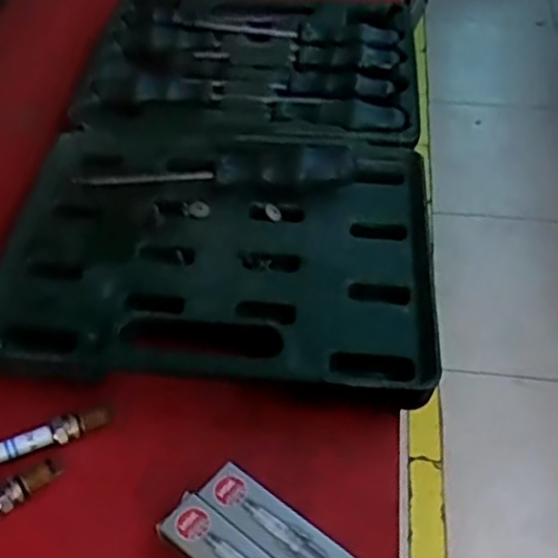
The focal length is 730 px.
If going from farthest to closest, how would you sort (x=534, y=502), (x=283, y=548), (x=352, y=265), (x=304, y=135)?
(x=534, y=502) → (x=304, y=135) → (x=352, y=265) → (x=283, y=548)

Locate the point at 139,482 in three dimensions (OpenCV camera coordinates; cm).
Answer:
(-7.4, 10.8, 38.1)

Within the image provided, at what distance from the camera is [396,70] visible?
1.978 feet

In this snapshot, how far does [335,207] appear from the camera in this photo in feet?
1.656

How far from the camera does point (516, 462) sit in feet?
5.894

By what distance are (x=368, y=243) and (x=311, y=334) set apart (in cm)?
8.8

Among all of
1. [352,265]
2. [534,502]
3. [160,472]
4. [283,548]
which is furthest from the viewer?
[534,502]

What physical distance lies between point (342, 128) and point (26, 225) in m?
0.236

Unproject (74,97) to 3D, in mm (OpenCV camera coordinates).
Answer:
(-161, -143, 575)

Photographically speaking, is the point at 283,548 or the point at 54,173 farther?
the point at 54,173

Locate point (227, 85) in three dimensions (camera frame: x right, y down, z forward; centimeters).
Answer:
(-4.2, -15.5, 59.5)

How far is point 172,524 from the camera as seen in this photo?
0.348 meters

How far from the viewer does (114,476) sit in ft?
1.257

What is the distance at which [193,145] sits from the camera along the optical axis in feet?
1.767

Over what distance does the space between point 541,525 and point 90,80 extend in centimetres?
153.3

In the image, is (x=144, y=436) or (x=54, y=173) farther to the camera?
(x=54, y=173)

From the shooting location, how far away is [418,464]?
167.7 cm

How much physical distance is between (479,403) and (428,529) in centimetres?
39.5

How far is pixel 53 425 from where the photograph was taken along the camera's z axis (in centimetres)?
39.1

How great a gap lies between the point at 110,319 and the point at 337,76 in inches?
11.10

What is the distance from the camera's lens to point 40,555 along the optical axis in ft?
1.150

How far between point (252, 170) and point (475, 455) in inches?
57.27

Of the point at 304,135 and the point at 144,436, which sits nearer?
the point at 144,436
